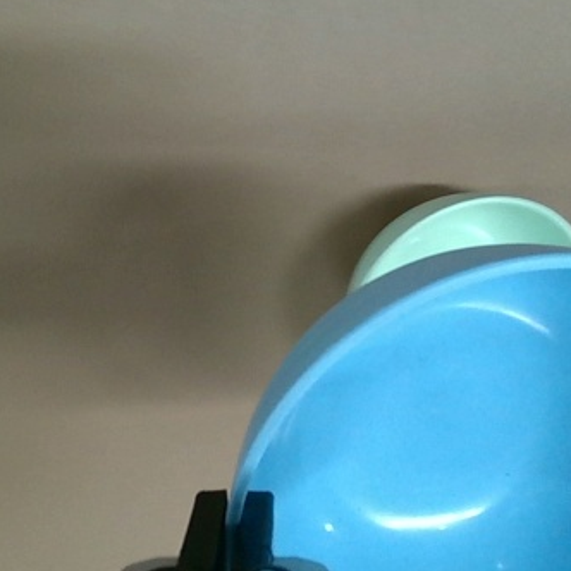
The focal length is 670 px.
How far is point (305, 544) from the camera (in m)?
0.188
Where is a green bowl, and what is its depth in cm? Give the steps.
Location: (461, 231)
Edges: (366, 249), (557, 214)
Size in the image = sqrt((557 - 366)^2 + (249 - 214)^2) = 194 px
Actual size ≈ 9.9 cm
Distance = focal length * actual size / size in the image = 670 * 9.9 / 194 = 34.2 cm
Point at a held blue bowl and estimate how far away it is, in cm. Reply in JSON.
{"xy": [530, 444], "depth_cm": 19.7}
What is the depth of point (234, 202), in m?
0.355
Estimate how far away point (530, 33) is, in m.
0.346
